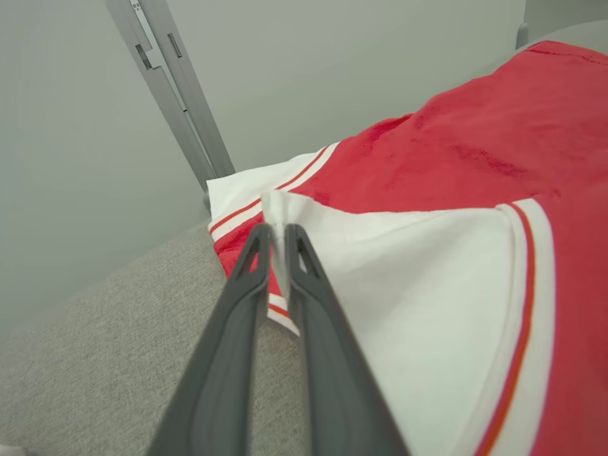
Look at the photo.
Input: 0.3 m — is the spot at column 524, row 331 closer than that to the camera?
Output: yes
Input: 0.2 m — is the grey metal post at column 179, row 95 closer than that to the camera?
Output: no
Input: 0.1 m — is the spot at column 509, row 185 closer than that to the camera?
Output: no
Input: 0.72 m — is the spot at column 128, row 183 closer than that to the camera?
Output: yes
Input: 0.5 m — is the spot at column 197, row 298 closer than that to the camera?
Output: yes
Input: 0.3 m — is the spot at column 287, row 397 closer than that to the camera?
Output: yes
